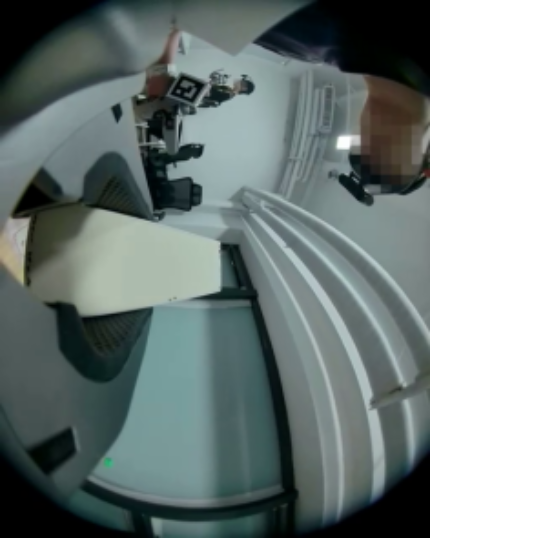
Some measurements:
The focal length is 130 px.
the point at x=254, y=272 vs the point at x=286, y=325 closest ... point at x=286, y=325
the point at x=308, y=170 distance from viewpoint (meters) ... 1.55
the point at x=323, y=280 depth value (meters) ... 0.65
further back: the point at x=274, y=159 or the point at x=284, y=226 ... point at x=274, y=159
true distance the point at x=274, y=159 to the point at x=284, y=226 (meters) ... 1.90
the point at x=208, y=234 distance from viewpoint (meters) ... 1.81
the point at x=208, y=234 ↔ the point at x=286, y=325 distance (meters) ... 1.48
